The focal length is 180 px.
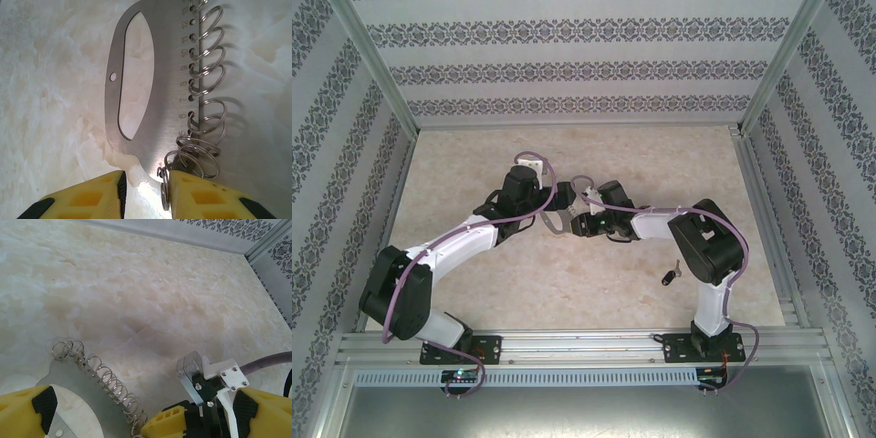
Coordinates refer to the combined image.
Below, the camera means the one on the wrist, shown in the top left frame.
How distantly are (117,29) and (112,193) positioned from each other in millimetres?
141

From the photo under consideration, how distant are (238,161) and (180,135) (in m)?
0.034

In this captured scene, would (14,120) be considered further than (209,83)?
Yes

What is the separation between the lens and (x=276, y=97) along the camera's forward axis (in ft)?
0.280

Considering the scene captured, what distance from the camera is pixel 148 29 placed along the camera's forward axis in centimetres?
13.9

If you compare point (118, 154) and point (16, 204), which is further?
point (16, 204)

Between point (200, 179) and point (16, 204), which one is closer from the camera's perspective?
point (200, 179)

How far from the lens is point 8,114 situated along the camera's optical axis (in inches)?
10.85

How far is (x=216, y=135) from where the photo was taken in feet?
0.321

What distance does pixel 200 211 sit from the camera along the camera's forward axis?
58 mm

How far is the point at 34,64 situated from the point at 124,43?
17.3 centimetres

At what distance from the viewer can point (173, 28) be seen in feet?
0.413

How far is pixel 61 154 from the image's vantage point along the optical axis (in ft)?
0.582

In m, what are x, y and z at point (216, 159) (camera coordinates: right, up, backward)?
(0.038, -0.026, -0.096)

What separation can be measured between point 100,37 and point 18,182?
0.203 m

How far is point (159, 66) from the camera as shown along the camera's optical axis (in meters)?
0.127

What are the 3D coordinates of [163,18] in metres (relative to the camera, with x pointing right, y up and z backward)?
(0.013, 0.069, -0.132)
